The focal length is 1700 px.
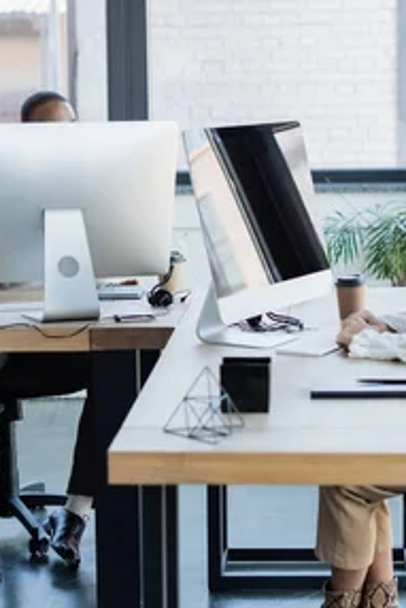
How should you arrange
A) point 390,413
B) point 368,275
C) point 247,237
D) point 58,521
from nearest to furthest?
point 390,413 → point 247,237 → point 58,521 → point 368,275

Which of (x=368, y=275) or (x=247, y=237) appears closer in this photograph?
(x=247, y=237)

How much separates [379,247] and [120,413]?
8.47 ft

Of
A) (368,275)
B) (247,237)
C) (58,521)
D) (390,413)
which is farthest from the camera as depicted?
(368,275)

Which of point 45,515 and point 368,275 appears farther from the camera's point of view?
point 368,275

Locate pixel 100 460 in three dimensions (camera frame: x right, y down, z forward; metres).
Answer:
(-0.24, 0.37, 4.06)

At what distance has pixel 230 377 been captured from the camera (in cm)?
291

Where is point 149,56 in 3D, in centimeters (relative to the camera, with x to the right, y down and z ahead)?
(-21, -97, 666)

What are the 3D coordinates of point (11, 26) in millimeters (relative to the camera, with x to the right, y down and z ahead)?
(-747, -1084, 6647)

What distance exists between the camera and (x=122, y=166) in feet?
13.3

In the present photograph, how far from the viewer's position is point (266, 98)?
6.62 meters

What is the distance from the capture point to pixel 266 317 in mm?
3871

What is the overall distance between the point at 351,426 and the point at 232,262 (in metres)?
0.80

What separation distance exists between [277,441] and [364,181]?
397cm

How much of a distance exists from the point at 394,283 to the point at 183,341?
275cm

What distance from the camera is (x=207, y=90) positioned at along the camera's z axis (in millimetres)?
6640

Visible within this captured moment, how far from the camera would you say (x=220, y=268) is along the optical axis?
3491 mm

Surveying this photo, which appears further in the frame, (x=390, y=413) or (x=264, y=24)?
(x=264, y=24)

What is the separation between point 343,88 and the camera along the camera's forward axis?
661 centimetres

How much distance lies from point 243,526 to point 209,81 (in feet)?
7.80

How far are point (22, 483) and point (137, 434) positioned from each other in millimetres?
2651

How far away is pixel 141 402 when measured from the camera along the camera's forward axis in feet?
9.87

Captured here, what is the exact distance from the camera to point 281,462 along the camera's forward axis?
8.67ft
